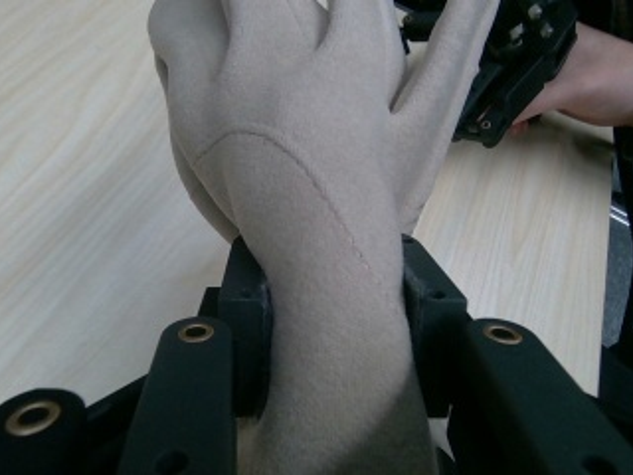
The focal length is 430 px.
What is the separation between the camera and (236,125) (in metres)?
0.092

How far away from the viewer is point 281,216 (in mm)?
86

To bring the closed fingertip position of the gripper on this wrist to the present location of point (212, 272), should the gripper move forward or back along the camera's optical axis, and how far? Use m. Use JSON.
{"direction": "forward", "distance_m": 0.124}

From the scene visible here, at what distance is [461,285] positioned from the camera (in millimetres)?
280

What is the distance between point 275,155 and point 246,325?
0.113 feet

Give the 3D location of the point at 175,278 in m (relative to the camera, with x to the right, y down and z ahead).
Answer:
(-0.078, 0.022, 0.231)

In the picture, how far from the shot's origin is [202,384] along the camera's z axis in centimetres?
6.0

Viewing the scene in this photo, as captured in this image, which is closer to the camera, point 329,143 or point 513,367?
point 513,367

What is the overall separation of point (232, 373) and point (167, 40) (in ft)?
0.327

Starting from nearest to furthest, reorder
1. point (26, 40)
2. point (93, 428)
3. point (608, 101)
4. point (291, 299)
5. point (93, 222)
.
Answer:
point (93, 428)
point (291, 299)
point (93, 222)
point (26, 40)
point (608, 101)

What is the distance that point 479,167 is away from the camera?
0.334 meters

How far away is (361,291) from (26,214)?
0.220 meters

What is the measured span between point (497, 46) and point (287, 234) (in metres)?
0.244

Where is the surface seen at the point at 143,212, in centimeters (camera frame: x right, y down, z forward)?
(-10.1, -1.4, 24.2)

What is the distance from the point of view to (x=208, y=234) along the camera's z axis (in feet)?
0.815

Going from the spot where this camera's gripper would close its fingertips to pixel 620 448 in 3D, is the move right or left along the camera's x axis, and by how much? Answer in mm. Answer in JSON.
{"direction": "right", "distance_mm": 34}

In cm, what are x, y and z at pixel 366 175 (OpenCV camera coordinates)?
(1.1, -1.3, 9.2)

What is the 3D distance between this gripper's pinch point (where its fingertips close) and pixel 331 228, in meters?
0.031

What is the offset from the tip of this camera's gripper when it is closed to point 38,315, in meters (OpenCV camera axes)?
(-0.139, 0.031, 0.088)

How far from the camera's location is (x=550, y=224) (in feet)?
1.069

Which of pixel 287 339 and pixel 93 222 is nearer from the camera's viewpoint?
pixel 287 339

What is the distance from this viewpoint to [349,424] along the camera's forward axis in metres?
0.074

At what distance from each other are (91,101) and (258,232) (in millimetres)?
239

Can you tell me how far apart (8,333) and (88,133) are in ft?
0.416

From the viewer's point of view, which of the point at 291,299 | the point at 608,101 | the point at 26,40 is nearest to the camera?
the point at 291,299

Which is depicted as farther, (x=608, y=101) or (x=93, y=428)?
(x=608, y=101)

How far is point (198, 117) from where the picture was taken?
0.102 meters
